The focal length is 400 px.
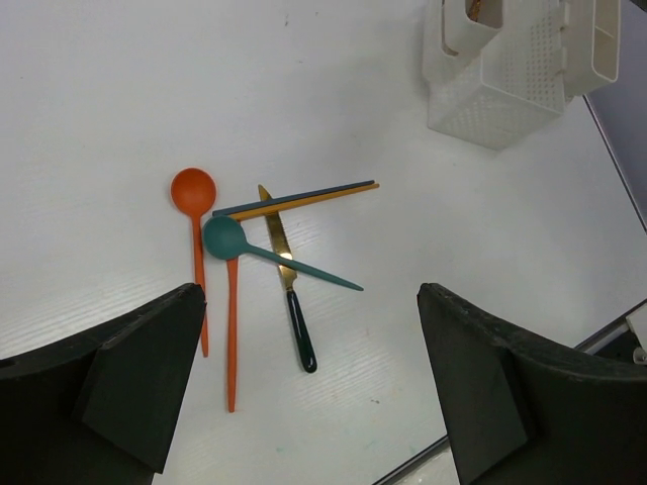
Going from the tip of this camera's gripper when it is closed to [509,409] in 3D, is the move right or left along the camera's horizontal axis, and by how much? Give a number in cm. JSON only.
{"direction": "right", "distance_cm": 4.3}

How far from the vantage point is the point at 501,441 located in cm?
8.3

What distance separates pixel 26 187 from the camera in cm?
34.1

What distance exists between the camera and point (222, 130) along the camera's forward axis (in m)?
0.412

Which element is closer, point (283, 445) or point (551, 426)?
point (551, 426)

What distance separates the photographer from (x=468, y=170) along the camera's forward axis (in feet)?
1.696

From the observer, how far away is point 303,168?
17.12 inches

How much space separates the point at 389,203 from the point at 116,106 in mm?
302

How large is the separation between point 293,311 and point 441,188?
0.246 m

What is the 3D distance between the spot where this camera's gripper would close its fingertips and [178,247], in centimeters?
26.1

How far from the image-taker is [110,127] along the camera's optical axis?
375 millimetres

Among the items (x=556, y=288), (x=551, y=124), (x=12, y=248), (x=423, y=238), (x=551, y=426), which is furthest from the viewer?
(x=551, y=124)

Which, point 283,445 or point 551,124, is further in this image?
point 551,124

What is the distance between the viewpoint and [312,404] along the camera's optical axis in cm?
38.6

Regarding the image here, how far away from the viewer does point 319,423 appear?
384 mm

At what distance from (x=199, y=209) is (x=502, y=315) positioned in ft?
1.235

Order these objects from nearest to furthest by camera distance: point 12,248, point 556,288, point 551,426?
point 551,426 → point 12,248 → point 556,288

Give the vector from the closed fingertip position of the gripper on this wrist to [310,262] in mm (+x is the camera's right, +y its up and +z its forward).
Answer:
(-10, 2, 266)

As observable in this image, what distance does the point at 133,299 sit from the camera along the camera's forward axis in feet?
1.152

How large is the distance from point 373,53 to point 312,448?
46.4cm

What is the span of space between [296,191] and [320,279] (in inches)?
3.85

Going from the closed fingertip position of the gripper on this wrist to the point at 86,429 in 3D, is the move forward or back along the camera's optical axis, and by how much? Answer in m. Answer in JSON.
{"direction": "back", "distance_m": 0.071}

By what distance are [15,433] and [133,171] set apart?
0.355 meters

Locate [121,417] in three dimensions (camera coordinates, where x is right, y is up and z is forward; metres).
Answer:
(-0.048, -0.040, 0.092)

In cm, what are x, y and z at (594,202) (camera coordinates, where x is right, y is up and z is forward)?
(40.4, 6.9, 59.0)

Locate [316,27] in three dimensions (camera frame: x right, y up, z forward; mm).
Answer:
(-12, 270, 480)

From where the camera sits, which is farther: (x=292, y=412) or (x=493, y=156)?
(x=493, y=156)
